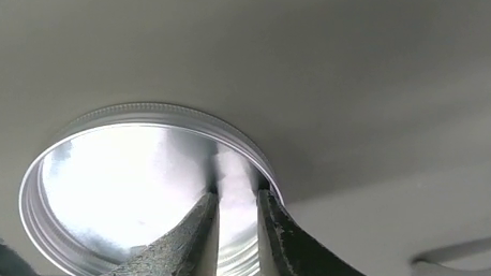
Sideways move to line up with the round silver lid, please. Report lengths in cm.
left by 3.6
